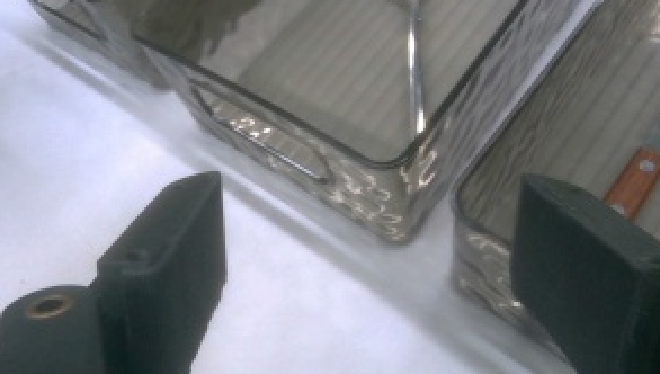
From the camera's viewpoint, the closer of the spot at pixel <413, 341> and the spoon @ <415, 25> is the spot at pixel <413, 341>.
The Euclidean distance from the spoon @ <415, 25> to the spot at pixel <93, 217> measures 0.220m.
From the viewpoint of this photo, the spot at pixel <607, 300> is 0.073m away.
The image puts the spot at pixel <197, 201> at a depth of 0.085m.
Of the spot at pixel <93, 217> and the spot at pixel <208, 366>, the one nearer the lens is the spot at pixel <208, 366>.
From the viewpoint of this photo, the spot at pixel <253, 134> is 0.243m away.
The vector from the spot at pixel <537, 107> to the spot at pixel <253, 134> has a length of 0.130m.
